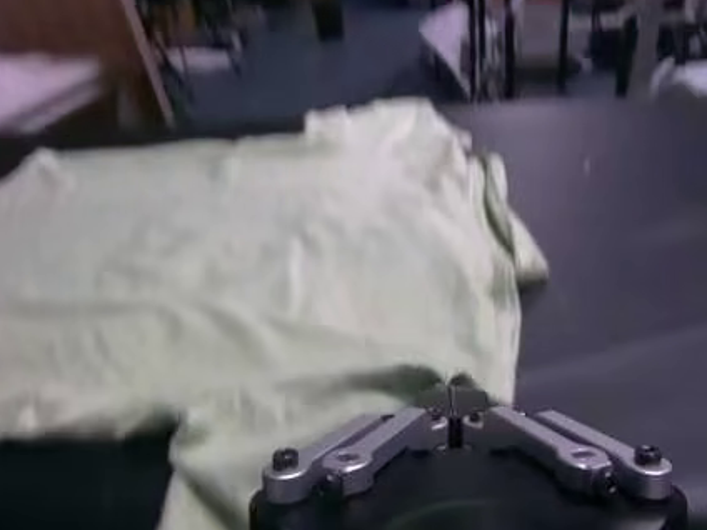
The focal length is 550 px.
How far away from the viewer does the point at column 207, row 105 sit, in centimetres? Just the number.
371.4
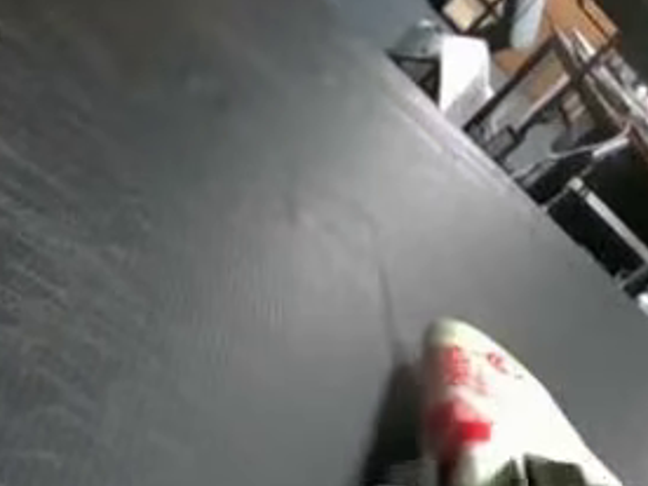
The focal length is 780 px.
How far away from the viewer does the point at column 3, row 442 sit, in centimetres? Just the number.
16.5
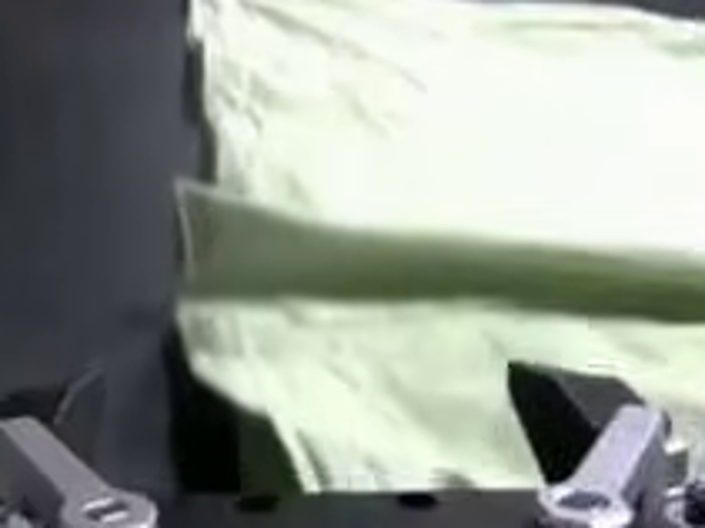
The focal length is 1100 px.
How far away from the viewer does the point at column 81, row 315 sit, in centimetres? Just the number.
28.2
